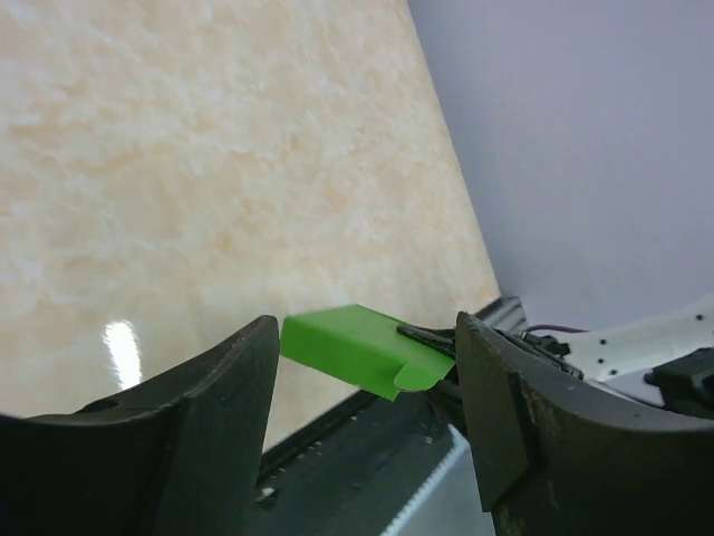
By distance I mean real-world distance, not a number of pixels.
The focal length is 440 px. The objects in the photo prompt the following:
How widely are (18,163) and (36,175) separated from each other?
0.011 metres

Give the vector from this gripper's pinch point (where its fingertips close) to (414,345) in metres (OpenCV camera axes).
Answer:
(0.035, 0.034, 0.150)

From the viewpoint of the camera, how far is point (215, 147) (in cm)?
39.3

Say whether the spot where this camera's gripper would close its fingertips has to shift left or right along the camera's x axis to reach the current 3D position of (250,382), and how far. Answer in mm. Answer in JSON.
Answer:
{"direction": "left", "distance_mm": 30}

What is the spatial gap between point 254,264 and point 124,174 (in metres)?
0.127

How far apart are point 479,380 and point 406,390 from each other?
14.0 cm

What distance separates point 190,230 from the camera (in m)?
0.354

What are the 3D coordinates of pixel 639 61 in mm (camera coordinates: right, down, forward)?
(433, -323, 673)

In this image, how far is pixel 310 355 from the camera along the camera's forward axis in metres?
0.273

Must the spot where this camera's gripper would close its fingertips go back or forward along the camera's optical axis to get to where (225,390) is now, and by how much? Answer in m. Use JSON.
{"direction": "back", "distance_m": 0.054}

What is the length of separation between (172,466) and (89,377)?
252mm

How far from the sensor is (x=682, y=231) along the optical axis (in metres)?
0.681

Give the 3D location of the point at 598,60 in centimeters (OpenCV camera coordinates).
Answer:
(38.6, -34.0, 70.5)

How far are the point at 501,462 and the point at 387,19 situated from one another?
78.4cm

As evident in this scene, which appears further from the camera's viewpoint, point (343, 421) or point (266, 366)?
point (343, 421)

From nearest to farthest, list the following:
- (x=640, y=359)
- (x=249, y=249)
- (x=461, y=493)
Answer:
(x=249, y=249), (x=640, y=359), (x=461, y=493)

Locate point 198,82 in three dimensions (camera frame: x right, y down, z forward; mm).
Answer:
(-151, -171, 396)

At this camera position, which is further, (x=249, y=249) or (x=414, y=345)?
(x=249, y=249)

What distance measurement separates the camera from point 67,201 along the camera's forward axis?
0.289 m

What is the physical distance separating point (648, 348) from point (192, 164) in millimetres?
506

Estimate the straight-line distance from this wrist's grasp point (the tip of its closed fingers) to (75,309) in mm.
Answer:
226

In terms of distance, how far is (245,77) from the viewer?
44.3 cm

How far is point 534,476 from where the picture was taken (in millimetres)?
78

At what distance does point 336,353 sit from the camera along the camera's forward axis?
267 millimetres

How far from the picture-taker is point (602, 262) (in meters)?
0.757

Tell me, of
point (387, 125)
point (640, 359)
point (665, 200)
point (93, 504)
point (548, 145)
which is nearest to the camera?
point (93, 504)

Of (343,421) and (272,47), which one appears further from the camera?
(272,47)
